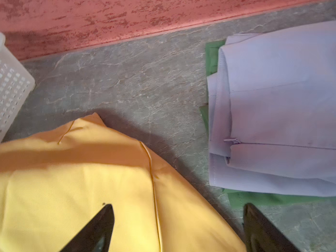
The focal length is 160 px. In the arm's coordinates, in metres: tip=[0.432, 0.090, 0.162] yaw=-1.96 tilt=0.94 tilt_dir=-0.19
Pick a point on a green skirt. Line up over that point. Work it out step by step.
Green skirt: pixel (259, 199)
Where the gripper would land: (200, 211)
Offset right in the picture ≈ 0.074 m
Offset up in the picture ≈ 0.014 m
Picture right, in the arm's axes = (cos(yaw), sin(yaw)) = (cos(-1.96), sin(-1.96)) = (-0.379, -0.925)
Picture up, in the arm's axes = (-sin(yaw), cos(yaw)) = (0.925, -0.379)
Move = offset right × picture right + offset up × picture up = 0.074 × (-0.379, -0.925) + 0.014 × (0.925, -0.379) = (-0.015, -0.074) m
Target = tip + move = (0.432, 0.090) + (-0.015, -0.074) = (0.417, 0.016) m
Length of the move = √((-0.015)² + (-0.074)²) = 0.076 m
Lined up already (within 0.02 m)? 0.076 ≥ 0.02, so no
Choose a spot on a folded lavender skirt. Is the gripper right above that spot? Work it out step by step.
Folded lavender skirt: pixel (309, 107)
Where the gripper would land: (200, 211)
Offset right in the picture ≈ 0.136 m
Offset up in the picture ≈ 0.104 m
Picture right, in the arm's axes = (cos(yaw), sin(yaw)) = (cos(-1.96), sin(-1.96)) = (-0.379, -0.925)
Picture up, in the arm's axes = (-sin(yaw), cos(yaw)) = (0.925, -0.379)
Move = offset right × picture right + offset up × picture up = 0.136 × (-0.379, -0.925) + 0.104 × (0.925, -0.379) = (0.045, -0.165) m
Target = tip + move = (0.432, 0.090) + (0.045, -0.165) = (0.477, -0.075) m
Length of the move = √(0.045² + (-0.165)²) = 0.171 m
Lined up (within 0.02 m)? 0.171 ≥ 0.02, so no
